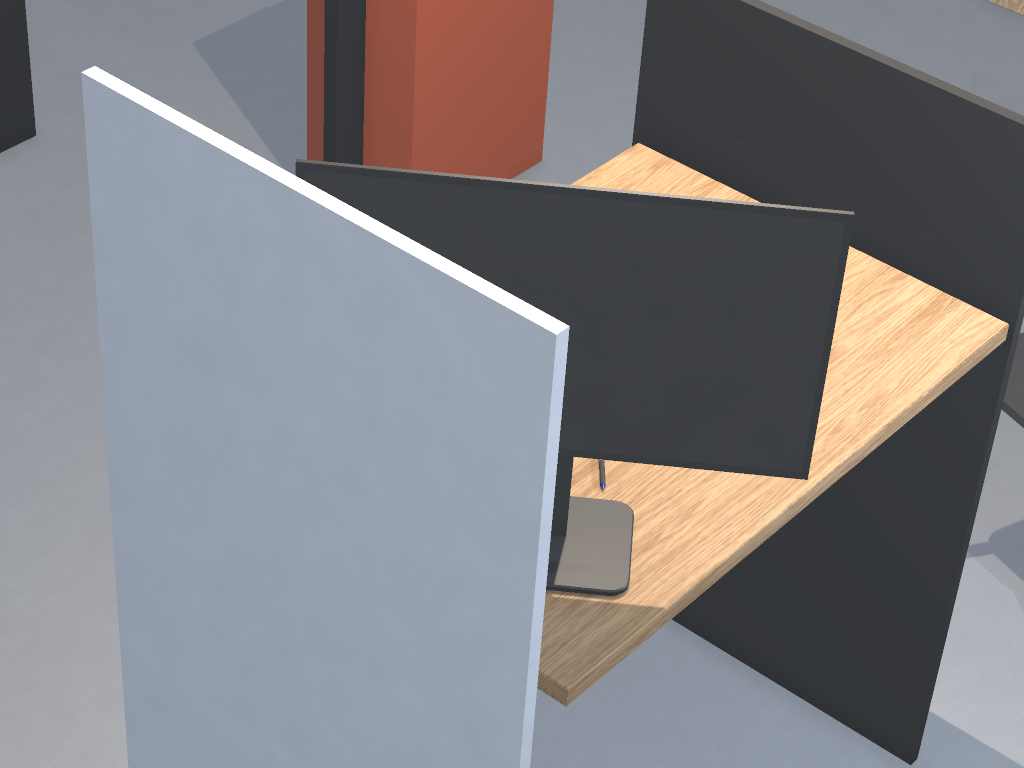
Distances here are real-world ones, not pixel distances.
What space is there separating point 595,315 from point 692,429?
19.9cm

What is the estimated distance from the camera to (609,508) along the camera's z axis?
291.6cm

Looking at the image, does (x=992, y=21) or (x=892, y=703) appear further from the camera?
(x=992, y=21)

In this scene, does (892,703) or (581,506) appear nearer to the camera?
(581,506)

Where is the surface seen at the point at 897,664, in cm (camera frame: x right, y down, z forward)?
(62.7, 45.6, 376.3)

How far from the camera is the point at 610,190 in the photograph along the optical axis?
254.3cm

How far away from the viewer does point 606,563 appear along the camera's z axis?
2835 millimetres

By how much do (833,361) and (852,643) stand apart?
0.773 metres

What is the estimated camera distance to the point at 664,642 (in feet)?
13.280

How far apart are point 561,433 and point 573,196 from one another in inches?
13.29

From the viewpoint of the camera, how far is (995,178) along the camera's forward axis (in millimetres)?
3193

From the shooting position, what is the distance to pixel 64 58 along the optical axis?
5.480 metres

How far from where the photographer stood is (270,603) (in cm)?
284.2

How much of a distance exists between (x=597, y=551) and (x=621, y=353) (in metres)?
0.300

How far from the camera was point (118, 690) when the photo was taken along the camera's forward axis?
3.884 m

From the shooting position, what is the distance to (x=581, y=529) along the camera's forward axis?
2882 mm

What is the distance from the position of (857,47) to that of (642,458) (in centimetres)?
81.8

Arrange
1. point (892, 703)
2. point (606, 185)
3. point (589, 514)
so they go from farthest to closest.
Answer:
point (892, 703) > point (606, 185) > point (589, 514)

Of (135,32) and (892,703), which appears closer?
(892,703)

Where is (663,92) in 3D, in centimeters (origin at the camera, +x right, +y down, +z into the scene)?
(23.1, -44.5, 353.3)

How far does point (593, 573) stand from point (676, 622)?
1.298m

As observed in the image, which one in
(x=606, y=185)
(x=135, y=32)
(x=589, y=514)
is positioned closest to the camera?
(x=589, y=514)

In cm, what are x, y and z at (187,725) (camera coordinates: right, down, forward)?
(-43.9, 46.2, 312.7)
